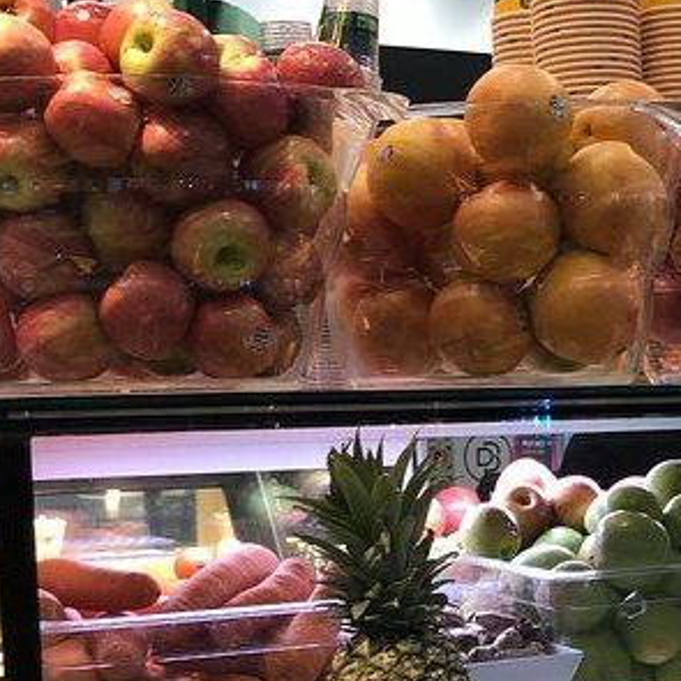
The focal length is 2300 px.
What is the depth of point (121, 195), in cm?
179.7
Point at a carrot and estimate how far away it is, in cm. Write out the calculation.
Pixel: (215, 587)
Endpoints: (160, 635), (268, 548)
Apparent span = √((268 - 160)² + (635 - 548)²) = 139 px
True span ≈ 12.2 cm
Depth = focal length · true span / apparent span = 2300 · 12.2 / 139 = 201.9 cm
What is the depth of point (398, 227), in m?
1.959
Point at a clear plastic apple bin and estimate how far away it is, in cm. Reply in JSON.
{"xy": [111, 225], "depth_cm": 179.6}
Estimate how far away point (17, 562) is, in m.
1.754
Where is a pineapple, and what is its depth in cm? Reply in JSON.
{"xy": [391, 638], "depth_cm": 189.9}
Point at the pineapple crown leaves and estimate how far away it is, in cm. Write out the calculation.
Pixel: (377, 539)
Endpoints: (358, 435), (395, 635)
Apparent span = √((395 - 358)² + (635 - 435)²) = 203 px
True span ≈ 17.0 cm
Depth = focal length · true span / apparent span = 2300 · 17.0 / 203 = 192.6 cm
